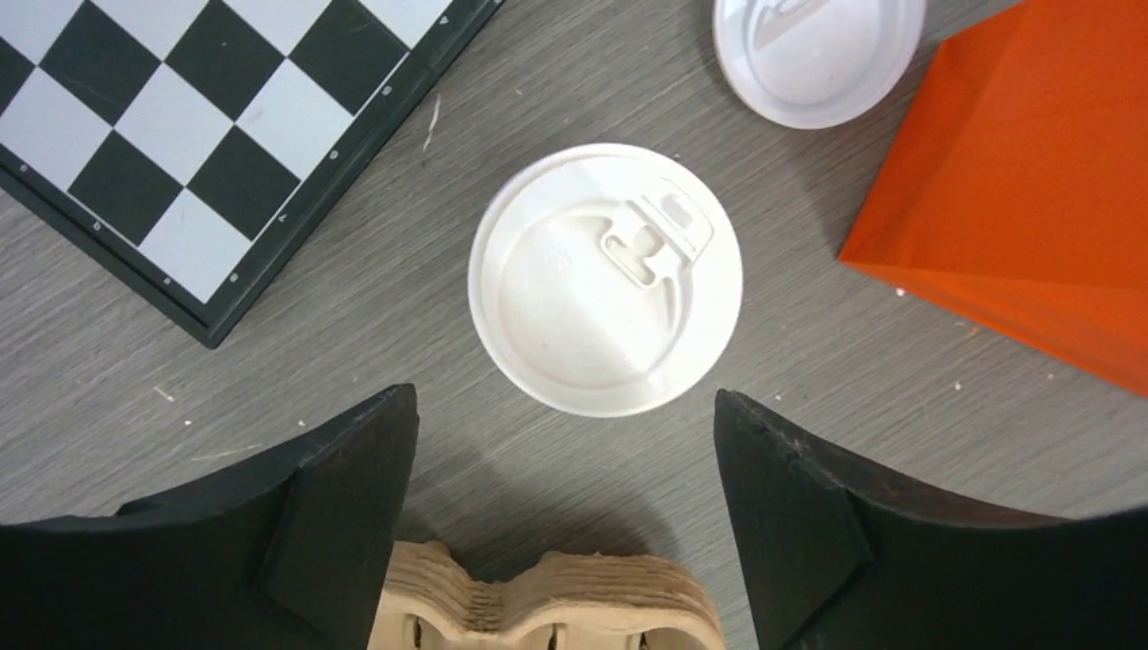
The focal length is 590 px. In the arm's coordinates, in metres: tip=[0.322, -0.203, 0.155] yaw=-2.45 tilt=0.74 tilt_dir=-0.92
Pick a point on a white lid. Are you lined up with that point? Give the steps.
White lid: pixel (604, 278)
Where the gripper would land, going straight down: (560, 366)
Offset right in the image ≈ 0.014 m
Offset up in the image ≈ 0.028 m
Image right, in the arm's axes = (cos(yaw), sin(yaw)) = (cos(-2.45), sin(-2.45)) = (-0.770, -0.638)
Image up, in the arm's axes = (-sin(yaw), cos(yaw)) = (0.638, -0.770)
Move = offset right × image right + offset up × image up = 0.014 × (-0.770, -0.638) + 0.028 × (0.638, -0.770) = (0.007, -0.030) m
New position = tip + move = (0.322, -0.203) + (0.007, -0.030) = (0.329, -0.233) m
Distance to move = √(0.007² + (-0.030)²) = 0.031 m
Lined up (within 0.02 m)? 0.031 ≥ 0.02, so no
